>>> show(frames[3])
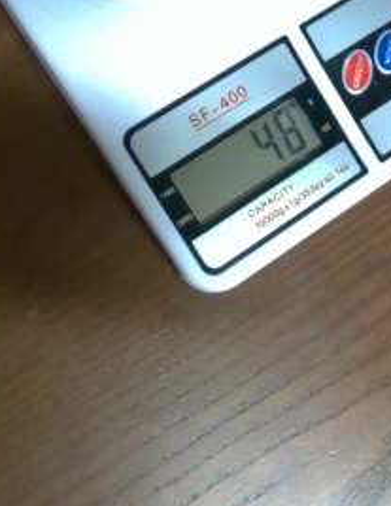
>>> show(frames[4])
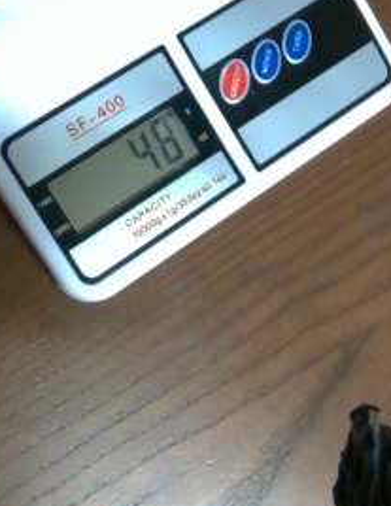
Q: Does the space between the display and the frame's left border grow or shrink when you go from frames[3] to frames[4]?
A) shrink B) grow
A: A
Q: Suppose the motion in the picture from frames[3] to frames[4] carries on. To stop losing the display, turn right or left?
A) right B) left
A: B
